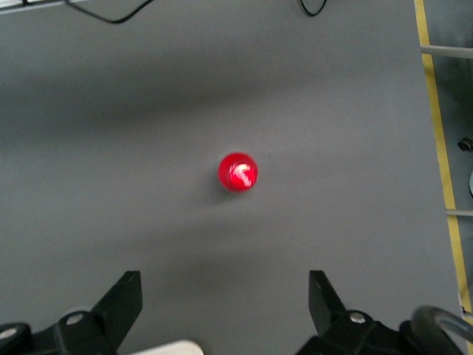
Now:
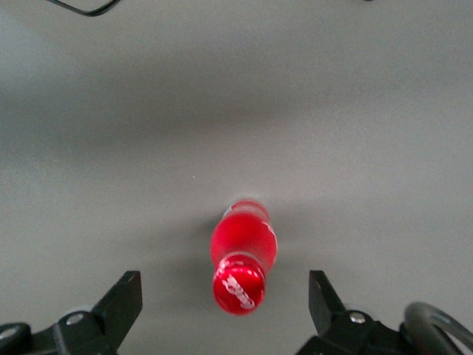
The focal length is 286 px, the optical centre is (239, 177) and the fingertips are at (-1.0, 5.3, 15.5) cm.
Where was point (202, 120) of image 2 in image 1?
[199, 100]
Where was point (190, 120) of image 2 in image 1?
[190, 100]
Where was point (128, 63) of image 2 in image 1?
[145, 59]
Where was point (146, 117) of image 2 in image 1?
[157, 98]
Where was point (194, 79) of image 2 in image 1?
[193, 70]
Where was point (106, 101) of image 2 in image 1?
[127, 86]
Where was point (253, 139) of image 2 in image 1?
[236, 112]
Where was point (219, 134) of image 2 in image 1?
[211, 109]
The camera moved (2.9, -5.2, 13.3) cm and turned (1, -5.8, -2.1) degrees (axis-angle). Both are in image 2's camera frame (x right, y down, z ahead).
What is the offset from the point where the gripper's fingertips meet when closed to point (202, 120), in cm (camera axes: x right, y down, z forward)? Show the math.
Match in image 1: (199, 100)
Lens distortion: small
Without the rotation = (199, 100) rotated by (-1, 5.8, 2.1) degrees = (231, 105)
Disparity in x = 231 - 202 = 29 px
Pixels from centre = 231 - 239 = -8 px
Depth = (focal length * move right - pixels from centre * move ahead) / disparity = (286 * 2.9 - (-8) * 13.3) / 29 = (829.4 - (-106.4)) / 29 = 935.8 / 29 = 32.3 cm
Right of the camera = (x - centre x) * depth / focal length = (202 - 239) * 32.3 / 286 = -4.2 cm
Down from the camera = (y - centre y) * depth / focal length = (120 - 177) * 32.3 / 286 = -6.4 cm
Offset = (right, down, depth) - fingertips = (-4.2, -6.4, 32.3) - (-1.0, 5.3, 15.5) = (-3.2, -11.7, 16.8) cm
Between the fingers? no
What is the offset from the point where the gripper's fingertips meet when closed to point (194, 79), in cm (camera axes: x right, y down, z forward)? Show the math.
Match in image 1: (193, 70)
Lens distortion: small
Without the rotation = (193, 70) rotated by (-1, 5.8, 2.1) degrees = (226, 76)
Disparity in x = 226 - 194 = 32 px
Pixels from centre = 226 - 239 = -13 px
Depth = (focal length * move right - pixels from centre * move ahead) / disparity = (286 * 2.9 - (-13) * 13.3) / 32 = (829.4 - (-172.9)) / 32 = 1002.3 / 32 = 31.3 cm
Right of the camera = (x - centre x) * depth / focal length = (194 - 239) * 31.3 / 286 = -4.9 cm
Down from the camera = (y - centre y) * depth / focal length = (79 - 177) * 31.3 / 286 = -10.7 cm
Offset = (right, down, depth) - fingertips = (-4.9, -10.7, 31.3) - (-1.0, 5.3, 15.5) = (-3.9, -16.0, 15.8) cm
Between the fingers? no
